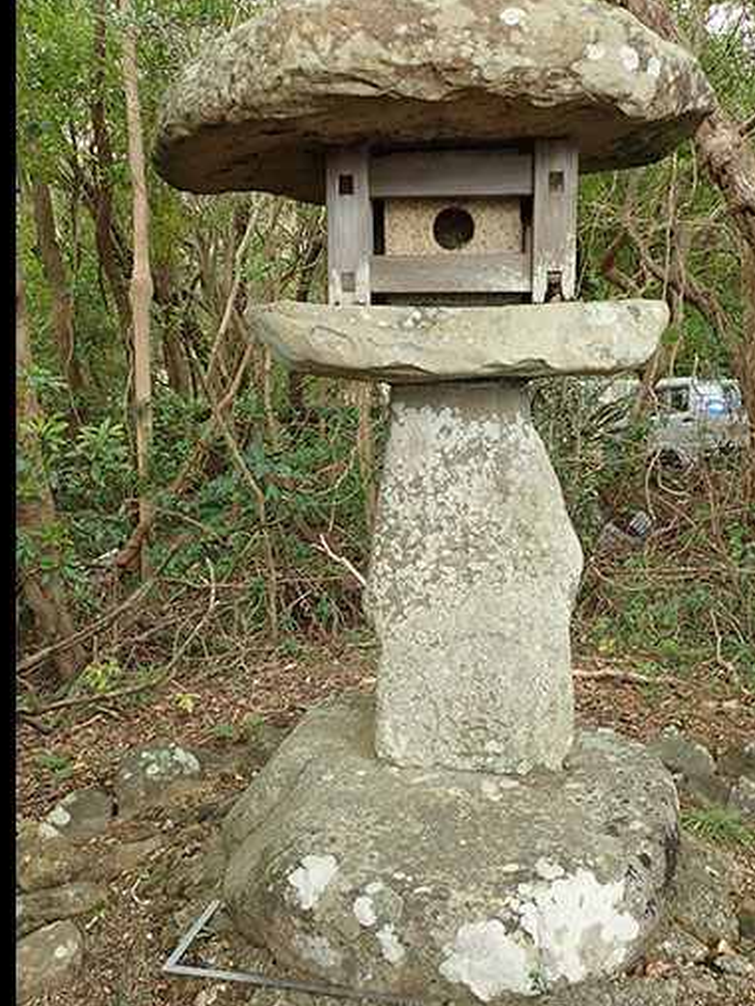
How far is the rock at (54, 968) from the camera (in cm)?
243.0
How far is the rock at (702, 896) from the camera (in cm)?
268.0
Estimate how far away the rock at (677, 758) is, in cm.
352.9
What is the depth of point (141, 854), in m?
3.029
